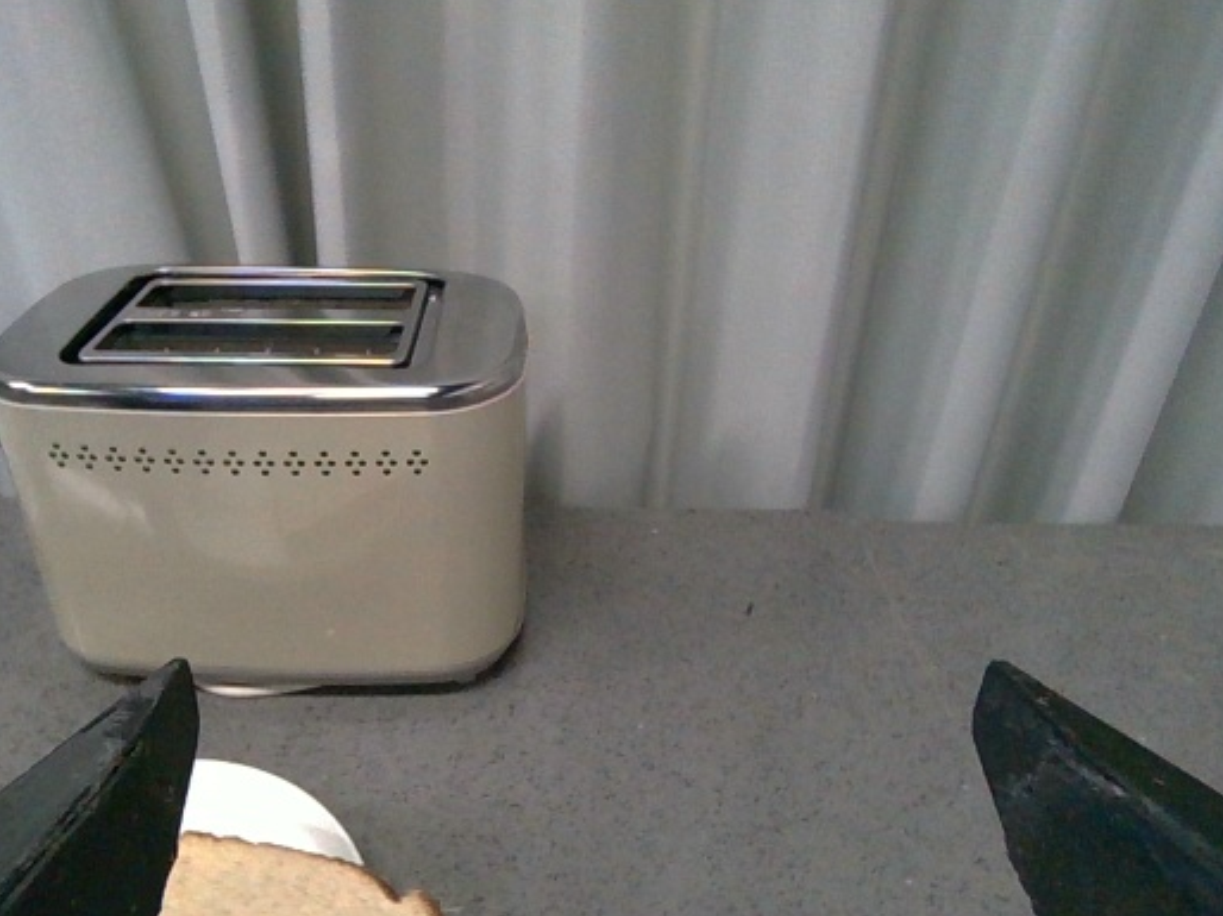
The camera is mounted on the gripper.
In the real world, how wide is the toaster at (267,460)? Use inches. Leave out the unit.
9.2
